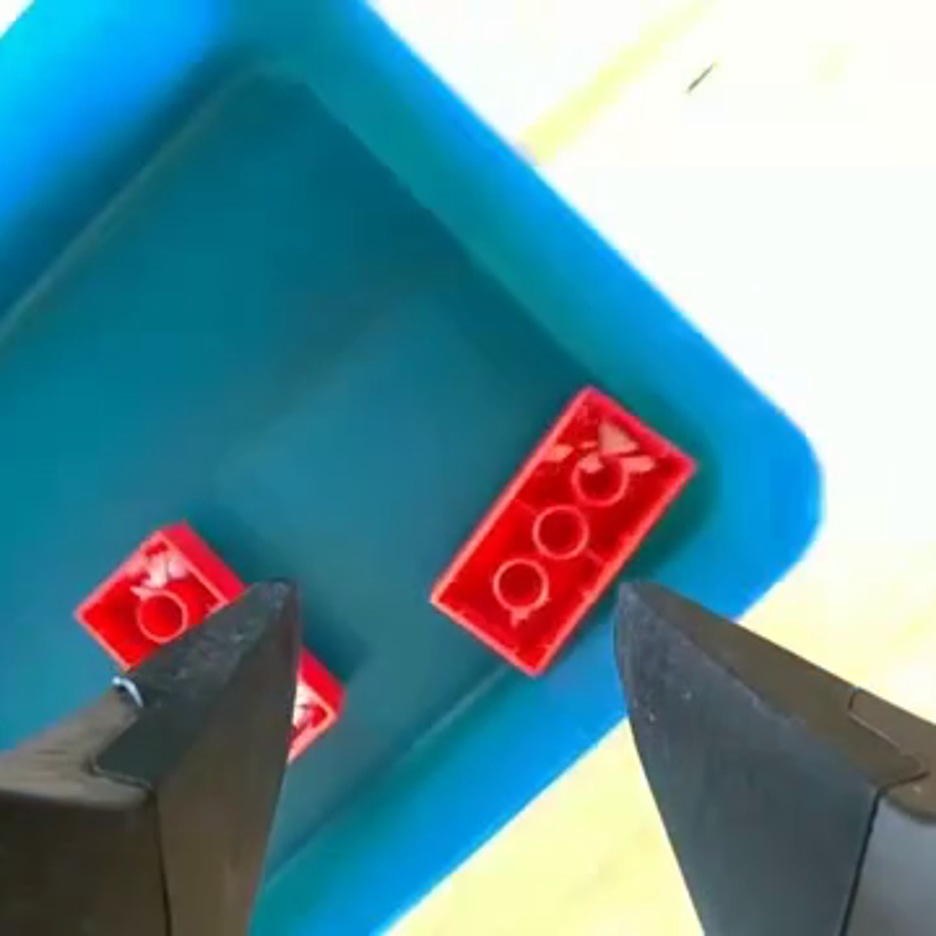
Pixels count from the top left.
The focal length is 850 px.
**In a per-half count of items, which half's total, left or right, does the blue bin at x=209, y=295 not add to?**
right

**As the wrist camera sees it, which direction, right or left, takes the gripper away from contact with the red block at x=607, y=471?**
left

